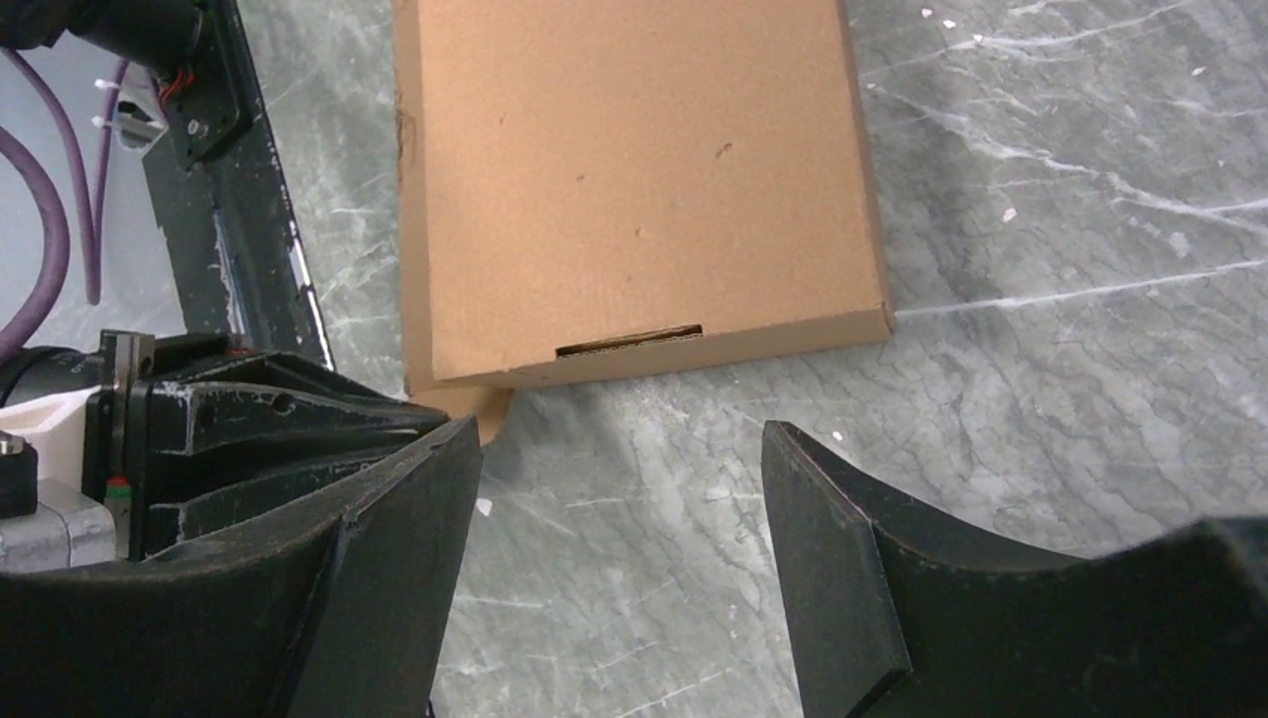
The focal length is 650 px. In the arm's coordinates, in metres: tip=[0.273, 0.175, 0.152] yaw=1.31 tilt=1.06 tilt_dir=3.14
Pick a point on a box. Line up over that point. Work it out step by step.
Box: pixel (640, 228)
Where the gripper would land: (771, 439)
Gap right in the image ≈ -0.031 m
Gap up in the image ≈ 0.079 m
Image right, in the arm's axes = (cos(yaw), sin(yaw)) = (cos(1.31), sin(1.31)) = (0.258, 0.966)
Image up, in the arm's axes = (-sin(yaw), cos(yaw)) = (-0.966, 0.258)
Move = gap right · image right + gap up · image up = -0.031 · (0.258, 0.966) + 0.079 · (-0.966, 0.258) = (-0.084, -0.010) m
Goal = tip + move = (0.273, 0.175) + (-0.084, -0.010) = (0.189, 0.165) m
Length of the move = √((-0.084)² + (-0.010)²) = 0.085 m
Already lined up (within 0.02 m)? 0.085 ≥ 0.02, so no
